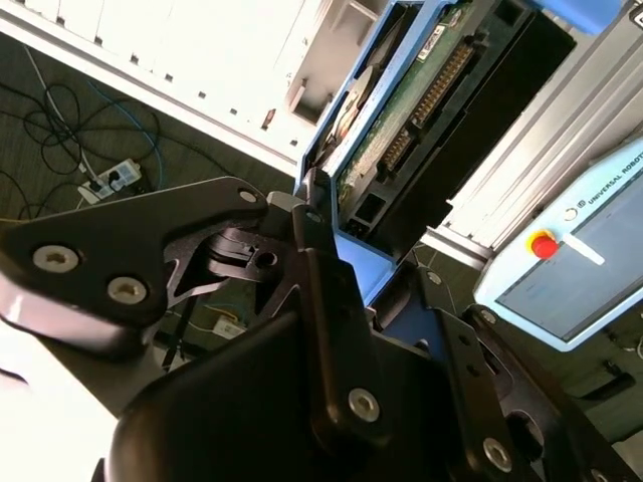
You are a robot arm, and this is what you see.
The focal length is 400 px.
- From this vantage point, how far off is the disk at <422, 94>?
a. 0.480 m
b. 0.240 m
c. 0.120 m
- c
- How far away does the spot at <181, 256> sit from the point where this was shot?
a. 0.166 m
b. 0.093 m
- b
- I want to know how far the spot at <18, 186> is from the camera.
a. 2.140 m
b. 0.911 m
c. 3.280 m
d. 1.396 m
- d
